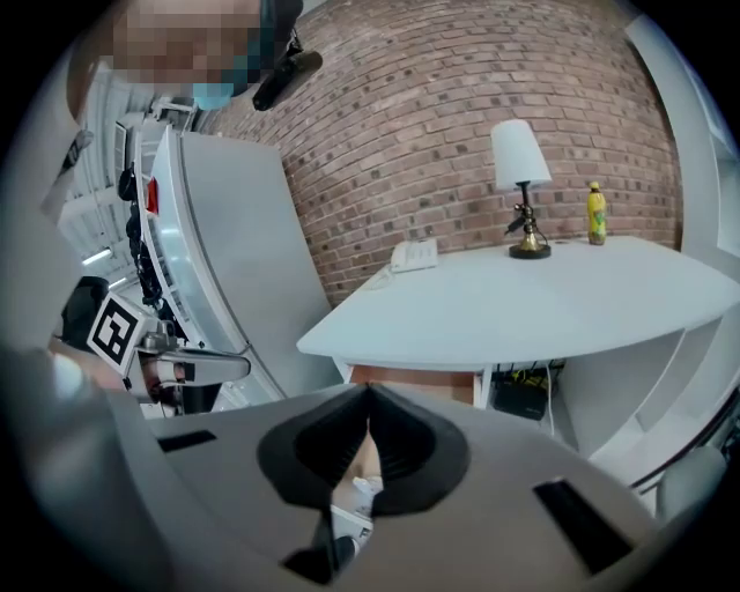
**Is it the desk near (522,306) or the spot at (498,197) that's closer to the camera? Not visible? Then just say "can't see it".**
It's the desk near (522,306).

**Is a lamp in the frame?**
yes

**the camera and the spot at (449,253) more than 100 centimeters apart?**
no

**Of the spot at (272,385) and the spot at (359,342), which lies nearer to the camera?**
Looks like the spot at (359,342).

